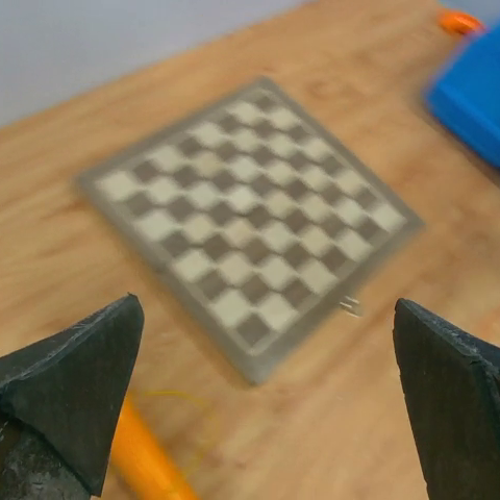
Tell me the gap between the fingertips and the orange cylinder located at (155,479). roughly 275 millimetres
